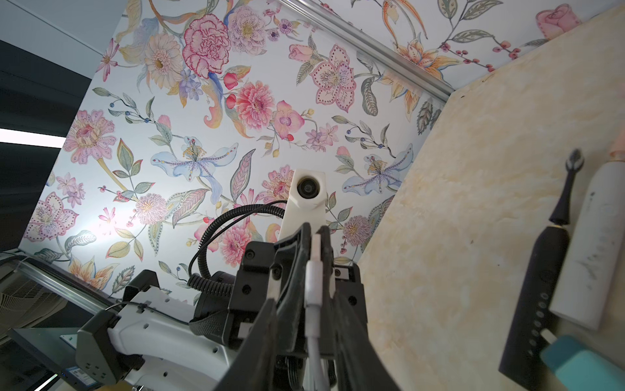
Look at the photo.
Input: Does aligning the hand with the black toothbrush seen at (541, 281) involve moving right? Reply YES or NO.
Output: YES.
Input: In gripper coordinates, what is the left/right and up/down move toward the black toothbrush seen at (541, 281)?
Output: Right 20.7 centimeters, down 6.7 centimeters.
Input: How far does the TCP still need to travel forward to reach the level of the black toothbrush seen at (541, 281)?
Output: 7.7 centimeters.
